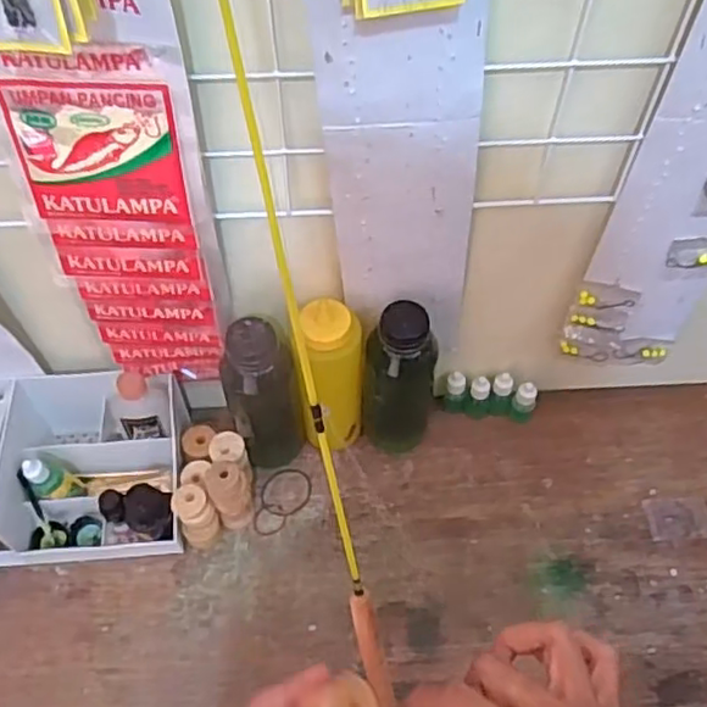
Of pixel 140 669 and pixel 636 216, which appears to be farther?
pixel 140 669

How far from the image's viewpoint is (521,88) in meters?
0.46

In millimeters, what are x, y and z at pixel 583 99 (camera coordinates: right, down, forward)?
(145, -160, 473)

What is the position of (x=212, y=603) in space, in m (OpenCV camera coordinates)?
(-0.124, 0.221, 0.668)

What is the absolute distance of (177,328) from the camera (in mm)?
617

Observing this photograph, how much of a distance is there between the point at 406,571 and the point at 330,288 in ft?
0.88

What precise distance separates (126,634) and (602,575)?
42.4cm

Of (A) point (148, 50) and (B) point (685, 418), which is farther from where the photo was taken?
(B) point (685, 418)

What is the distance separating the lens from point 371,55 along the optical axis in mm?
419

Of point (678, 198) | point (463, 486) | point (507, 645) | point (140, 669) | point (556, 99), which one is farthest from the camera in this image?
point (463, 486)

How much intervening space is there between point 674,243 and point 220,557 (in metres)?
0.47

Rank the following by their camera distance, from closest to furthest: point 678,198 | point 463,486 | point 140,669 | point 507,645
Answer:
point 507,645 → point 678,198 → point 140,669 → point 463,486

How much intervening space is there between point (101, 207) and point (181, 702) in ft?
1.34

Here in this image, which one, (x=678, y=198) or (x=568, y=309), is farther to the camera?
(x=568, y=309)

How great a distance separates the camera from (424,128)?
46.7 centimetres

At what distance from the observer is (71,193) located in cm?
47.8

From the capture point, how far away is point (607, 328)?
25.40 inches

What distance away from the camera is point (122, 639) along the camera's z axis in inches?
25.64

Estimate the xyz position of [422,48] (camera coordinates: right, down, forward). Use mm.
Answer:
(38, -170, 418)

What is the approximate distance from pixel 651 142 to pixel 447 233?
15.0cm

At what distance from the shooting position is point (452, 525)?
2.302ft

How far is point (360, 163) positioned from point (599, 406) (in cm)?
41.7

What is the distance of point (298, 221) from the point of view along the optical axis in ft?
1.80
